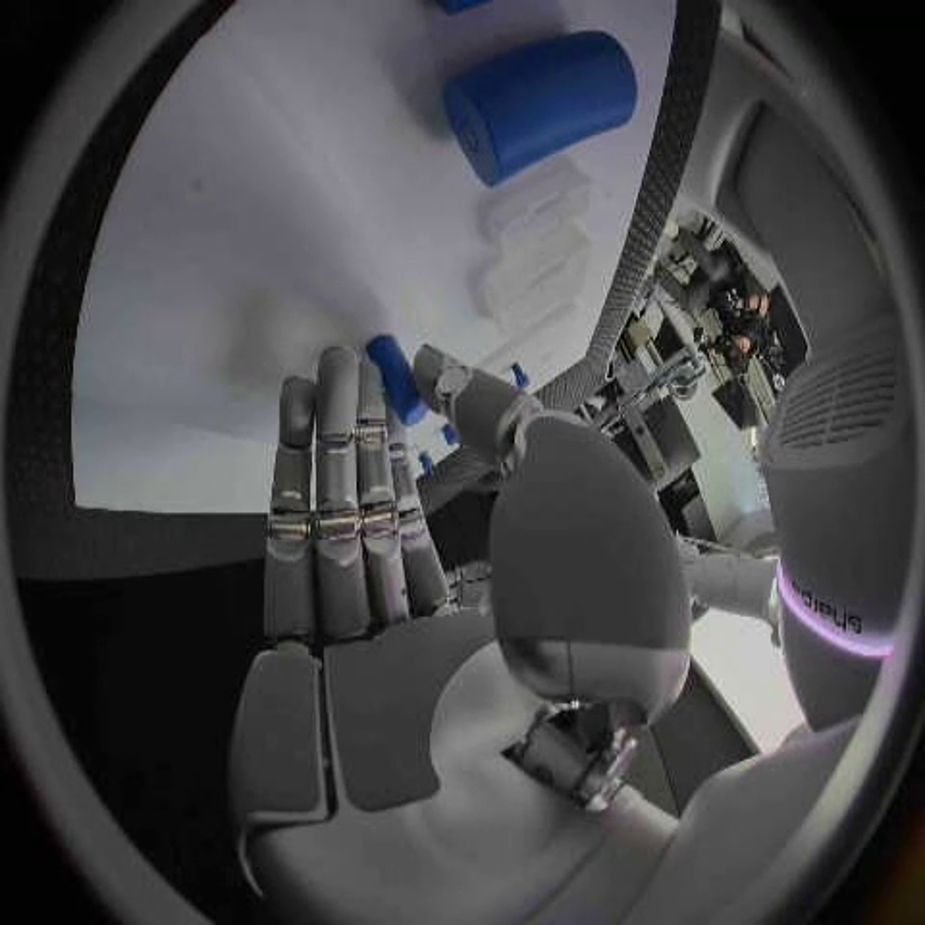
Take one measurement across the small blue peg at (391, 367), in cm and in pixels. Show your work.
Actual size ~ 4.1 cm
Edges: (378, 335), (415, 422)
Size in the image = sqrt((415 - 378)**2 + (422 - 335)**2) = 95 px
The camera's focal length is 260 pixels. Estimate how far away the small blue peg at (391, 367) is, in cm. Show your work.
Distance = focal length * actual size / size in the image = 260 * 4.1 / 95 = 11.2 cm
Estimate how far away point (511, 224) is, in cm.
10.4
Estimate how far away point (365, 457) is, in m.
0.096
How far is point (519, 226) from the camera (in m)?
0.113
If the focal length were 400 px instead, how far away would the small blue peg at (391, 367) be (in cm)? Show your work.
Distance = focal length * actual size / size in the image = 400 * 4.1 / 95 = 17.3 cm
